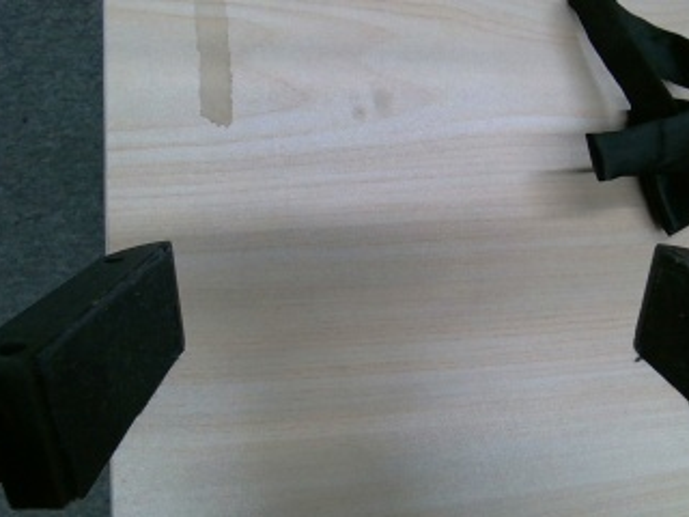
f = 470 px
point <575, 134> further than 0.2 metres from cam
nope

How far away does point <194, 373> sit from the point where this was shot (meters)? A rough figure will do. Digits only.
0.14

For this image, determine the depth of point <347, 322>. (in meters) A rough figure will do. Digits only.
0.14

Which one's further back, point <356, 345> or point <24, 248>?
point <24, 248>

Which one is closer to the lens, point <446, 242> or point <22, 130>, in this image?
point <446, 242>

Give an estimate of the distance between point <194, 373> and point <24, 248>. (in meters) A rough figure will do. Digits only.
0.75

